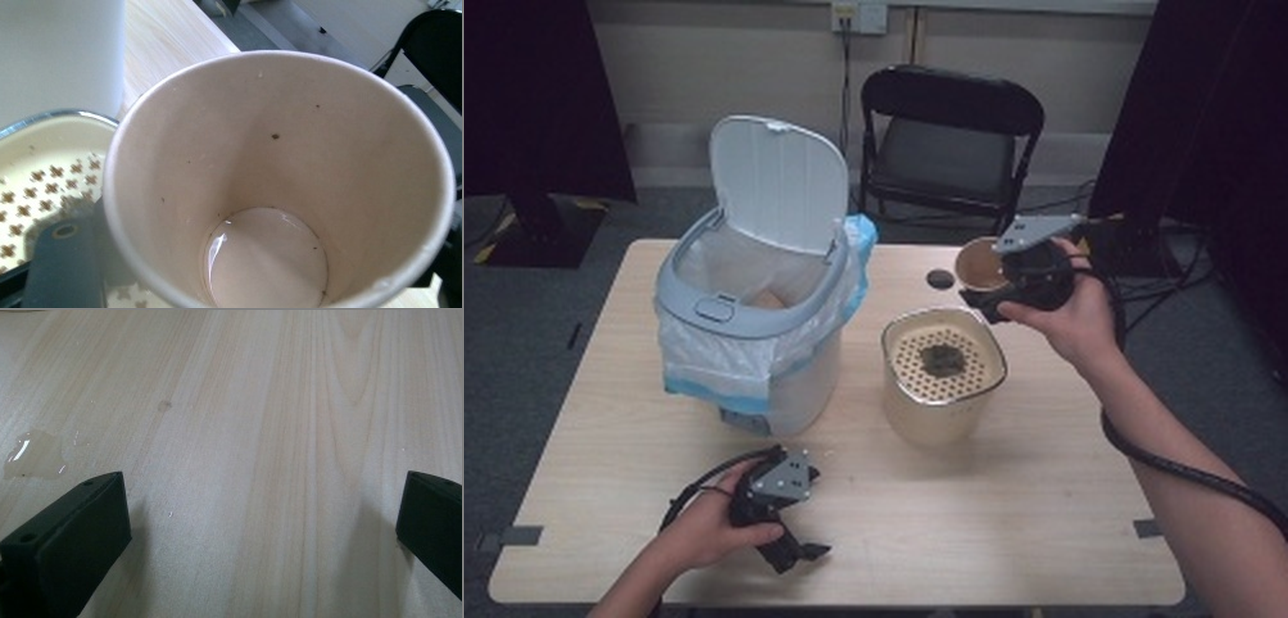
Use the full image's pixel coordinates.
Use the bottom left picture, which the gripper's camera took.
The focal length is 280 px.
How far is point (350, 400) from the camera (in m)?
0.122
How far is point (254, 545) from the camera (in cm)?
9.4
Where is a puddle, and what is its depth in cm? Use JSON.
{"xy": [33, 451], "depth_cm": 11.0}
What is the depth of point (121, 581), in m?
0.089
